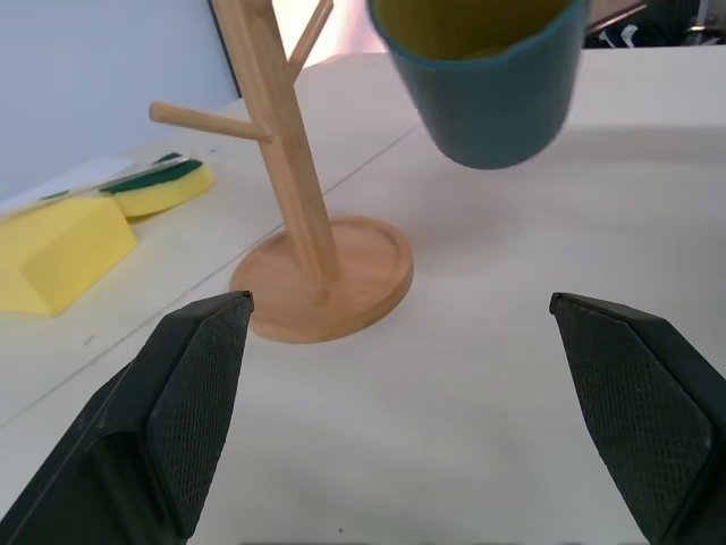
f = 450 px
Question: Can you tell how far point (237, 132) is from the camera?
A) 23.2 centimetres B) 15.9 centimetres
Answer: A

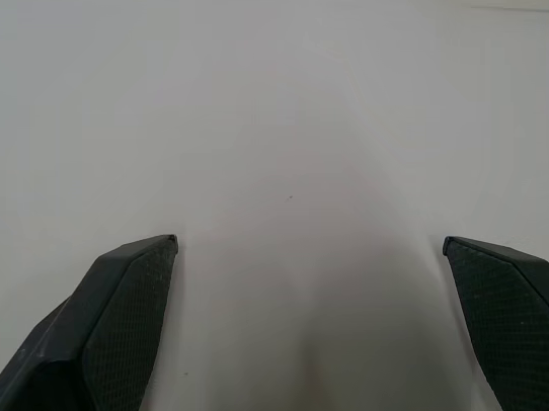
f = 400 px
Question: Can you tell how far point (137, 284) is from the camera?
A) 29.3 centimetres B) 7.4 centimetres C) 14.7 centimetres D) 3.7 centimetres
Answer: B

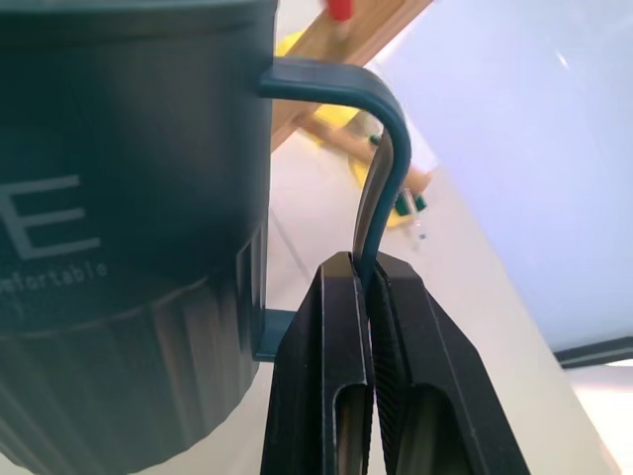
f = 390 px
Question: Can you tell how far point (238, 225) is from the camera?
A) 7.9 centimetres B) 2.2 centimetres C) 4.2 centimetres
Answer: A

